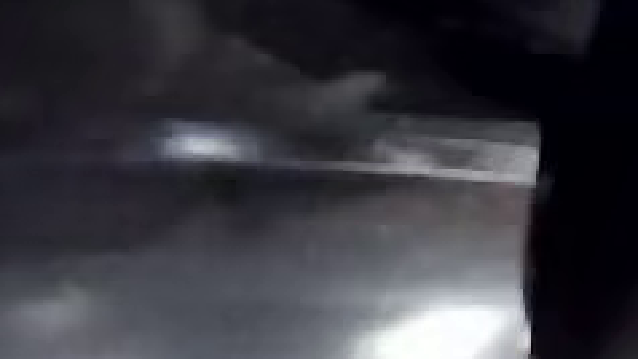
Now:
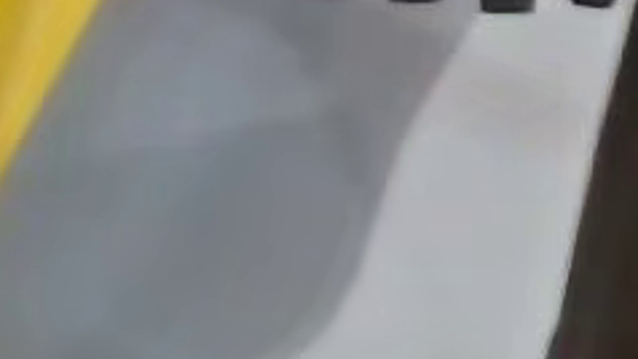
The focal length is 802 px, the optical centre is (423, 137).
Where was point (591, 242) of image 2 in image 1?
on the gripper
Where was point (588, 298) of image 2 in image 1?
on the gripper
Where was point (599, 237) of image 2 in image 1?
on the gripper
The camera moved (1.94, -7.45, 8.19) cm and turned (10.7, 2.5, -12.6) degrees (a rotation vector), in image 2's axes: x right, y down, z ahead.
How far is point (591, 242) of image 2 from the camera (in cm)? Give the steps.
Same point in image 1: it moves with the camera, so can't triangulate
Depth by eye ≈ 7.3 cm
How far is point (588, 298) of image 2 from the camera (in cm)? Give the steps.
Same point in image 1: it moves with the camera, so can't triangulate
Depth by eye ≈ 7.2 cm
